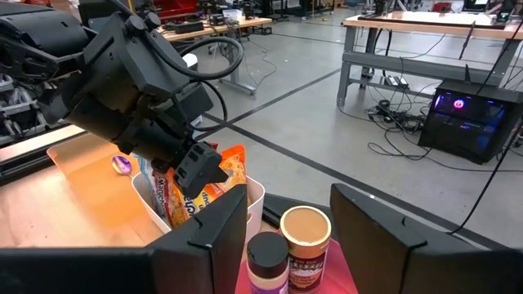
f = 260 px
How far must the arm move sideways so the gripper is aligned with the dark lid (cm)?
0.6cm to the left
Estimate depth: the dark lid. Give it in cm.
28.0cm
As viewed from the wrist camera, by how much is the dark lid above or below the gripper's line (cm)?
14.2cm down
